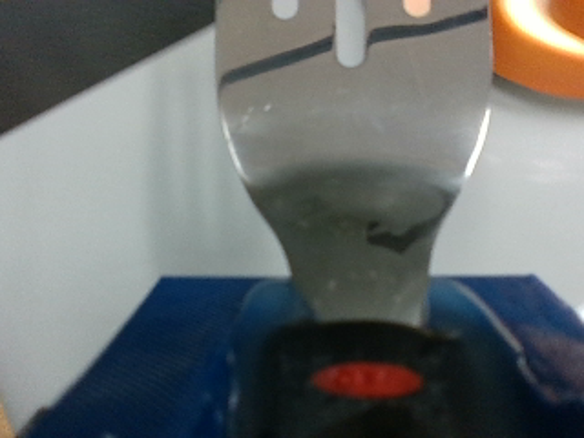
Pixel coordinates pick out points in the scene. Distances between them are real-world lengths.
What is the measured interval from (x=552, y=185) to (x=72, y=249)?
0.168 m

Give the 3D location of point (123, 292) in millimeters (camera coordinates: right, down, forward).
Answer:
(-60, 25, 187)

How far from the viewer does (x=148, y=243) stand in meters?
0.193

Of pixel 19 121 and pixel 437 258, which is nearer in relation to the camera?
pixel 437 258

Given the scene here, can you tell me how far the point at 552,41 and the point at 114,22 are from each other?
0.336 meters

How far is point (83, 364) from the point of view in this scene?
18.0cm

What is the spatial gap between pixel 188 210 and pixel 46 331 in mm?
61

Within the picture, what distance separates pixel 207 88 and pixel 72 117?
0.052 metres

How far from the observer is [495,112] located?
207 mm

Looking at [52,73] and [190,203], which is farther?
[52,73]

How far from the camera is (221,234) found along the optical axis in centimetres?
19.3

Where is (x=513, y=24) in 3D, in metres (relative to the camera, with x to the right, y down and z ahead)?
(0.067, -0.061, 0.177)

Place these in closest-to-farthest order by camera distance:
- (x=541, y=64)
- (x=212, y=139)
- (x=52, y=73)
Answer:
(x=541, y=64) < (x=212, y=139) < (x=52, y=73)

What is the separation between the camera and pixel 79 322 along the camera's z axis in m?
0.185

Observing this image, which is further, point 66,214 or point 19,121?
point 19,121

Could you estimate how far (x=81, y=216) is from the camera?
198 millimetres

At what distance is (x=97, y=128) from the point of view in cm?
21.1

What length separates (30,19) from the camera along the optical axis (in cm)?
39.5

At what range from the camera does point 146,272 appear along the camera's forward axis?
0.190m

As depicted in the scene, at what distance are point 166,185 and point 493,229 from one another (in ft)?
0.379

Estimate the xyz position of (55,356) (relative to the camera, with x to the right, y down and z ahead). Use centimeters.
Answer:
(-7.9, 4.5, 18.2)

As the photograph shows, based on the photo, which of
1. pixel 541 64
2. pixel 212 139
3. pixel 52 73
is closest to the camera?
pixel 541 64
